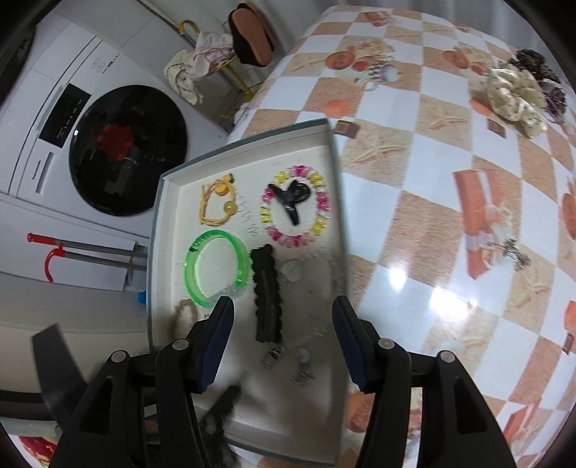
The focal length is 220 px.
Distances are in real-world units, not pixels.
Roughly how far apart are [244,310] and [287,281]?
5.1cm

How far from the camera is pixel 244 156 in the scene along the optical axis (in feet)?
0.712

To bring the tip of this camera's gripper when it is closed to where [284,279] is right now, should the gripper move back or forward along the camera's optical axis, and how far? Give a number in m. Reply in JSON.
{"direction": "forward", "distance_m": 0.057}

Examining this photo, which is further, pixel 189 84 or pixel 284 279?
pixel 189 84

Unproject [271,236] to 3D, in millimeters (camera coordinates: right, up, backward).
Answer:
(-9, 8, -199)

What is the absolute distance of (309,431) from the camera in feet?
0.494

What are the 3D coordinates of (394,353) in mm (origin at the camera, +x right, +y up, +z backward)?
(41, -40, -68)

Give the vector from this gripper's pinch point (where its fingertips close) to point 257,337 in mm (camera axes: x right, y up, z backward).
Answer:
(-22, -41, -47)

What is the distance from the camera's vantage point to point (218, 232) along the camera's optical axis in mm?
209

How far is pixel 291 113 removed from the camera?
0.736 ft

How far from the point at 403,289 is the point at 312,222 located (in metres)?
0.093

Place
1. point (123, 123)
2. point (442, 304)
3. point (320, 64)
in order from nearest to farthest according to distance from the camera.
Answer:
point (442, 304)
point (320, 64)
point (123, 123)

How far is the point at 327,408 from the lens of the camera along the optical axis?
150 millimetres

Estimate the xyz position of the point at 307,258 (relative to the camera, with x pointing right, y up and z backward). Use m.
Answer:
(0.020, -0.011, -0.182)

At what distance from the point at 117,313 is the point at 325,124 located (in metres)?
0.860

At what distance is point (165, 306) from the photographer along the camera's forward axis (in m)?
0.233

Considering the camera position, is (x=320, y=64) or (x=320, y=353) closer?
(x=320, y=353)

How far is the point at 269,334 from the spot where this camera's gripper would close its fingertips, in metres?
0.056

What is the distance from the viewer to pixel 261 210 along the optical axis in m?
0.204

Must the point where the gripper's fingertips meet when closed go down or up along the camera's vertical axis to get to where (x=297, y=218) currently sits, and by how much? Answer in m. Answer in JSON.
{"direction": "up", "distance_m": 0.059}

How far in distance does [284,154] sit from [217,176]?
8.5cm

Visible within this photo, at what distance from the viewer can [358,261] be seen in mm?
170

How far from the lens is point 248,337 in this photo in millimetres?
191

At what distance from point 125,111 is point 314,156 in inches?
29.33

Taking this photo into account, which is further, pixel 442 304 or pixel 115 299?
pixel 115 299

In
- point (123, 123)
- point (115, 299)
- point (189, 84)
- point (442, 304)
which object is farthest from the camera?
point (115, 299)

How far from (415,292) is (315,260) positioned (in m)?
0.087
